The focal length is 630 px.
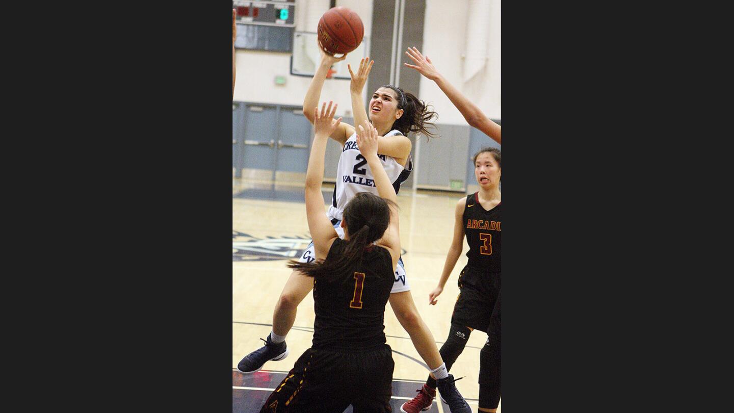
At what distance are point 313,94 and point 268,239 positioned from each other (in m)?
5.94

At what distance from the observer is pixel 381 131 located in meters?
3.64

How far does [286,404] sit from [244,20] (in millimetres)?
14519

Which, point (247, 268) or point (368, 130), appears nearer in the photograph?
point (368, 130)

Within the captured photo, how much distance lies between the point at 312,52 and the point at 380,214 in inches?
552

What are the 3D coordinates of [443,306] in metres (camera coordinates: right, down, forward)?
(0.76, 1.00, 6.25)

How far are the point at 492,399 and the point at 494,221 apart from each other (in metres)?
0.95

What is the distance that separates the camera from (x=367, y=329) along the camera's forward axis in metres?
2.45

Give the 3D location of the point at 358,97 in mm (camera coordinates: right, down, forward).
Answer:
(-45, -591, 3393)

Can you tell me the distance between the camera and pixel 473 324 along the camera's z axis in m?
3.52

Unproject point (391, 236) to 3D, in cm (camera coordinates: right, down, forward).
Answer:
(10, 12, 262)

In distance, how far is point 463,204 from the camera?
3633 millimetres

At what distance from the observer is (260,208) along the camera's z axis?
12.0m

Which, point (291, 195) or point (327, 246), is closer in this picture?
point (327, 246)

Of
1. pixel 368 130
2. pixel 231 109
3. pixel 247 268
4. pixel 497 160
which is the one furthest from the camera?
pixel 247 268

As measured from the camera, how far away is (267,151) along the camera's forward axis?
1656 cm

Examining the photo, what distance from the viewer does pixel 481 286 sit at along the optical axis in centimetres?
352

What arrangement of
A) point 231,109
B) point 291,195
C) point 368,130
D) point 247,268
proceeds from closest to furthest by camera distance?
point 231,109, point 368,130, point 247,268, point 291,195

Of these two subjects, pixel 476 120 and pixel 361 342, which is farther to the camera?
pixel 476 120

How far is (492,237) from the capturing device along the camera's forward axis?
350cm

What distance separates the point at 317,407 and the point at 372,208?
31.7 inches

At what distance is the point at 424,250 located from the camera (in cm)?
920

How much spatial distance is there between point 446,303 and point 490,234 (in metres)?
3.02
